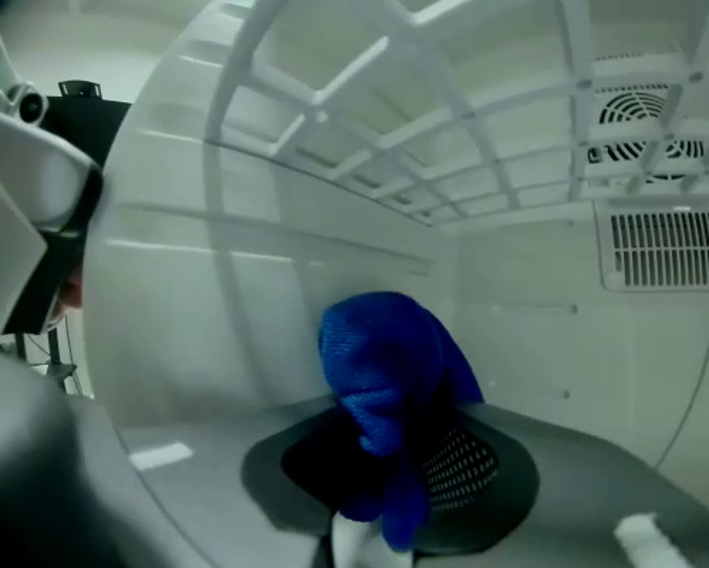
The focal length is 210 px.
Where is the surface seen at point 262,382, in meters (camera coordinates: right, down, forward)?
(-0.039, 0.040, 0.083)

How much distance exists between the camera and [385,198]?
0.121m

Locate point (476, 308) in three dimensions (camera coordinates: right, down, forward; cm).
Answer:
(9.5, 2.0, 14.9)

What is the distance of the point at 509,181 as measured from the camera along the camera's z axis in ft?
0.270

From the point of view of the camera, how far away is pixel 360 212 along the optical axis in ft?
0.385

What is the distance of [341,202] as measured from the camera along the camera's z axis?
0.358 feet

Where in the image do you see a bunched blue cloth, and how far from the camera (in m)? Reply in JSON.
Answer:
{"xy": [385, 368], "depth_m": 0.082}

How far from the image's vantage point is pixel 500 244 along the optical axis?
13.8 centimetres

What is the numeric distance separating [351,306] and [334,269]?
2.2 cm

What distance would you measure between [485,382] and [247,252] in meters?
0.176

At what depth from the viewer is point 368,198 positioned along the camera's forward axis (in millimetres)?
121

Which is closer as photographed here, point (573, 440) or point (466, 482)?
point (573, 440)

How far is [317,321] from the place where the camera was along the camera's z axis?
0.328 feet

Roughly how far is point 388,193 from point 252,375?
4.36 inches

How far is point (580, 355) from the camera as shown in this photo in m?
0.089

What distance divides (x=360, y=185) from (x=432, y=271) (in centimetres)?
9.0

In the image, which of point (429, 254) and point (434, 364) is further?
point (429, 254)

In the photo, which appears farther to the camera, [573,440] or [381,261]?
[381,261]
